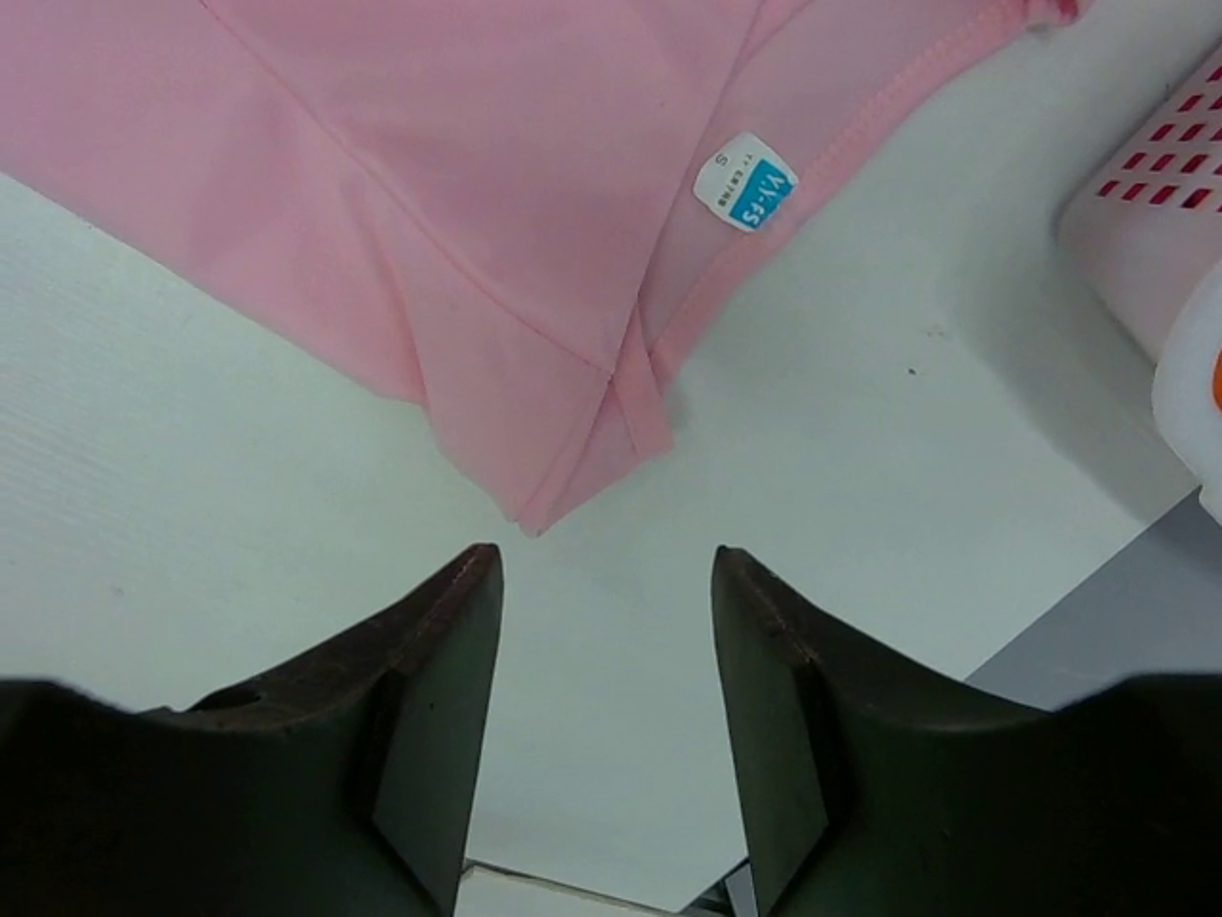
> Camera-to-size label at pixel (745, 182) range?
That's 0.235 m.
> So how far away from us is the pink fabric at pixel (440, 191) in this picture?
The depth is 0.218 m.
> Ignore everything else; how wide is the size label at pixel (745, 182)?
Around 0.026 m across.
